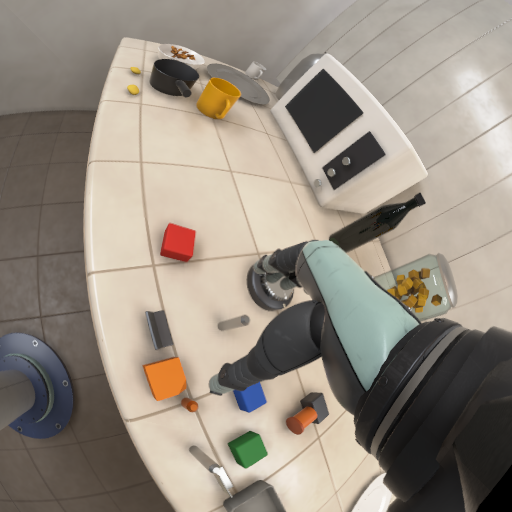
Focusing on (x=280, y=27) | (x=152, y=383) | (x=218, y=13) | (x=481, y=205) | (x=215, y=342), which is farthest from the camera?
(x=280, y=27)

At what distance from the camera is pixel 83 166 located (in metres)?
1.021

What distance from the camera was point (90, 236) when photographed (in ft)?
0.941

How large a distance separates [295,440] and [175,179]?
584 mm

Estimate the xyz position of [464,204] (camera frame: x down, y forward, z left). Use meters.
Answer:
(-0.212, 0.633, -0.857)

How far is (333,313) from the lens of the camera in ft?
0.277

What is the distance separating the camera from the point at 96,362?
762 millimetres

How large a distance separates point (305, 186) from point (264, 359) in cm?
68.8

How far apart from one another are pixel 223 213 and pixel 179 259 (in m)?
0.151

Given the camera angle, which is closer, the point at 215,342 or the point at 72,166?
the point at 215,342

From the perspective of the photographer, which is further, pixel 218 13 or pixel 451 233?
pixel 218 13

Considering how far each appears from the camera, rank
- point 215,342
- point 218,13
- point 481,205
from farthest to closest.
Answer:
point 218,13, point 481,205, point 215,342

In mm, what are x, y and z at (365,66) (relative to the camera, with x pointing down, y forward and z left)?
(-1036, 826, -599)

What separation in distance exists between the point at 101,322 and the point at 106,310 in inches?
0.76

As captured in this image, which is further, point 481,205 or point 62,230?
point 62,230

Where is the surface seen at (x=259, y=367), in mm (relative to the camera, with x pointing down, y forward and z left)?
(60, 112, -2)

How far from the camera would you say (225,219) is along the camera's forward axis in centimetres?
45.9

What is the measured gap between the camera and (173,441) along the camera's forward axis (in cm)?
23.8

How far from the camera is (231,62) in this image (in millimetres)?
1244

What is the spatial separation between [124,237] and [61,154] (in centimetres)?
132.2

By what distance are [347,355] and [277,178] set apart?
623 millimetres

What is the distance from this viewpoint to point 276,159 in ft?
2.221

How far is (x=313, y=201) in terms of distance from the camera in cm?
70.5
